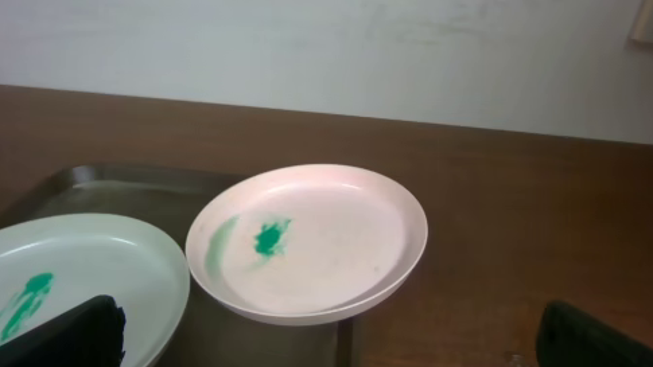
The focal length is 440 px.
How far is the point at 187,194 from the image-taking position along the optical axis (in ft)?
1.414

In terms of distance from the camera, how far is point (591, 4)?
51.8 cm

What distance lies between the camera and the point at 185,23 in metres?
0.583

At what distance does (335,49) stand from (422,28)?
11.7 centimetres

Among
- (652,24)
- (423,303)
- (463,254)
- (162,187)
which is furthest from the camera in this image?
(652,24)

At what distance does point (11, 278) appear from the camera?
32.4 centimetres

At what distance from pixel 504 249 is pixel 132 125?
45.6 cm

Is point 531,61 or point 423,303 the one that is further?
point 531,61

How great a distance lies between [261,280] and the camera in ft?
1.098

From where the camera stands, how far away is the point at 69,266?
1.102 feet

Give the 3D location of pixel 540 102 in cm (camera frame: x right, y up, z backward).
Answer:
(29.5, 11.1, -59.2)

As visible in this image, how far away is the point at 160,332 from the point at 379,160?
1.024ft

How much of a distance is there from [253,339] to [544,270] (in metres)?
0.248

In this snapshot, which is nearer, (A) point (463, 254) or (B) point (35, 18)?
(A) point (463, 254)

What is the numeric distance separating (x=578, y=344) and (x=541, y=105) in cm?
58.8

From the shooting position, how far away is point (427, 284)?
350mm

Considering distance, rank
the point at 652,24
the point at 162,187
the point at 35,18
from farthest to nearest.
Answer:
the point at 35,18 > the point at 652,24 > the point at 162,187

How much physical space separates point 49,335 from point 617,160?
0.643m

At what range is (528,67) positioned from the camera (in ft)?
1.870

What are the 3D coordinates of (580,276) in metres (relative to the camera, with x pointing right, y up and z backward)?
(0.214, -0.078, -0.369)

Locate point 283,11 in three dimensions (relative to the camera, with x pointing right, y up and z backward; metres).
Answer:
(-0.057, 0.228, -0.566)

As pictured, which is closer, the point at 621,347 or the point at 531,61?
the point at 621,347

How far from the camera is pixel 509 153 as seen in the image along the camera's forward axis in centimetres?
55.4
